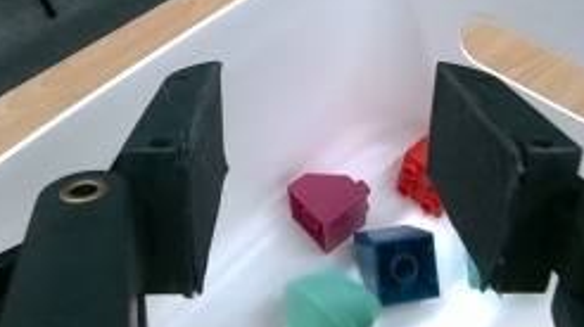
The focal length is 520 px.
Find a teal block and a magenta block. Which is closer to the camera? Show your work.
Teal block: pixel (328, 313), depth ≈ 22.1 cm
Magenta block: pixel (328, 209), depth ≈ 26.0 cm
Comparison: 22.1 < 26.0
Closer to the camera: teal block
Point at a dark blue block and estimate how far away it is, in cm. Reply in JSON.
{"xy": [400, 264], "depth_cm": 25.1}
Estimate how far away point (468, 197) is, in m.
0.097
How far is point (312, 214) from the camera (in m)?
0.265
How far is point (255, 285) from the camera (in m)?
0.271
